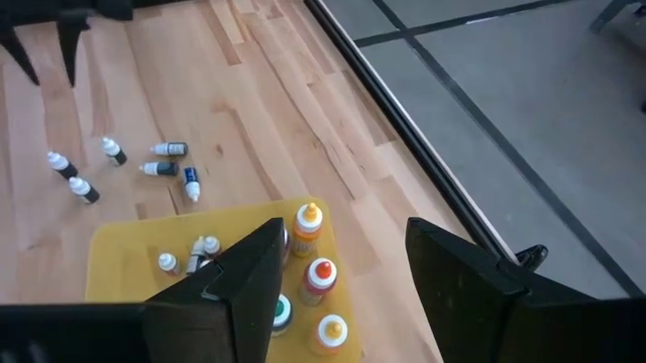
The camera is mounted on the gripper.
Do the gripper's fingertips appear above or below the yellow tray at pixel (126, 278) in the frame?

above

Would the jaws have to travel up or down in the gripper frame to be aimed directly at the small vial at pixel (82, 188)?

down

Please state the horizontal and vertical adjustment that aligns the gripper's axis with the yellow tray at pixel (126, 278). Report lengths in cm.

24.0 cm left and 18.9 cm down

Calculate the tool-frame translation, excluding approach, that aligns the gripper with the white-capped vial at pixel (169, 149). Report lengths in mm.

224 mm left and 67 mm down

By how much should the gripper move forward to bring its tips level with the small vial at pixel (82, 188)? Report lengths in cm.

approximately 27.2 cm

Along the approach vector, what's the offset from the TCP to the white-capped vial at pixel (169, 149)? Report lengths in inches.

approximately 13.7 in

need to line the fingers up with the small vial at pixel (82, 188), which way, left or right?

left

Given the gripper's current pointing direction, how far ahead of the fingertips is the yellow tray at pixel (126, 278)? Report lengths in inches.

approximately 8.8 in

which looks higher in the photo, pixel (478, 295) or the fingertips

the fingertips

